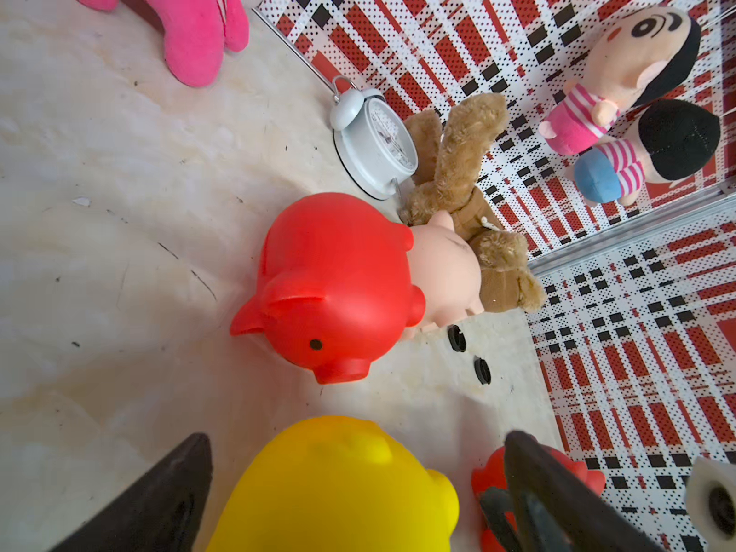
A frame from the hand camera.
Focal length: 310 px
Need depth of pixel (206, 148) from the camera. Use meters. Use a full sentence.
In camera coordinates, pixel (206, 148) has a depth of 0.239 meters.
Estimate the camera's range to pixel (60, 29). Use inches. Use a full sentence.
Pixel (60, 29) sits 7.4 inches from the camera.
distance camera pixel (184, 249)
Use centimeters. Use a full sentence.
The depth of pixel (184, 249) is 19.8 centimeters.
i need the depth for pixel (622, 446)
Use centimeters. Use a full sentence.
The depth of pixel (622, 446) is 63.6 centimeters.
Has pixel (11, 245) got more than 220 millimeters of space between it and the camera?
no
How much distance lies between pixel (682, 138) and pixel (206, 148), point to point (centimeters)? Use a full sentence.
Pixel (682, 138) and pixel (206, 148) are 64.5 centimeters apart.
